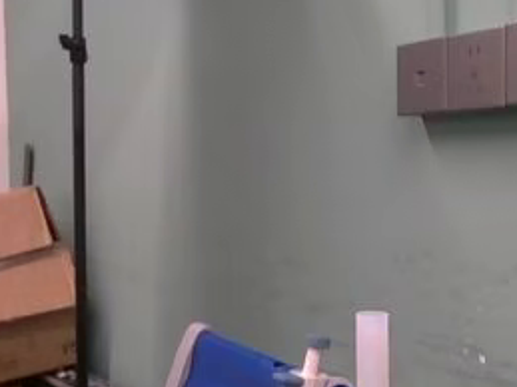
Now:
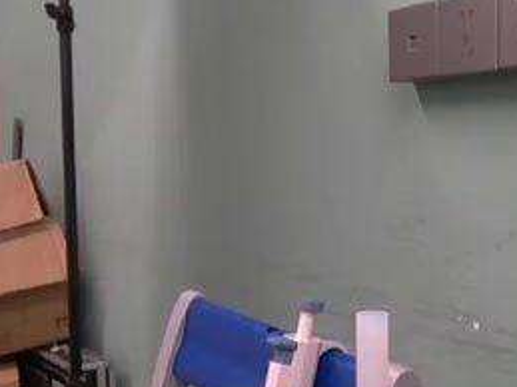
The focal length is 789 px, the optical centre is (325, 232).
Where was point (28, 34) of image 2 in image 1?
[42, 60]
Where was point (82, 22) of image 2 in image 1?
[94, 55]
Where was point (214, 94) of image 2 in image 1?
[224, 124]
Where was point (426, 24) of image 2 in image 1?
[434, 60]
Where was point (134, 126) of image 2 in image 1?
[144, 154]
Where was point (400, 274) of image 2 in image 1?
[406, 306]
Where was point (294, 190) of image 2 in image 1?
[302, 220]
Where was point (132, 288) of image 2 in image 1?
[139, 315]
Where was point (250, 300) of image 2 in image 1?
[257, 329]
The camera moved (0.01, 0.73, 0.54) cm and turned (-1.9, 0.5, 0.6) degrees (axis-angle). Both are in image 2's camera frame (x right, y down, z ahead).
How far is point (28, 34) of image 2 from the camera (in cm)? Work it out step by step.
In image 1: (42, 60)
Lens distortion: small
Without the rotation = (42, 60) rotated by (1.9, -0.5, -0.6) degrees = (30, 35)
Parallax in x = 30 - 28 = 2 px, too small to triangulate
Estimated depth ≈ 217.4 cm
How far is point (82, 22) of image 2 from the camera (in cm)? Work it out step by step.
In image 1: (94, 55)
Lens distortion: small
Without the rotation = (94, 55) rotated by (1.9, -0.5, -0.6) degrees = (83, 29)
Parallax in y = 29 - 22 = 7 px, too small to triangulate
Estimated depth ≈ 181.6 cm
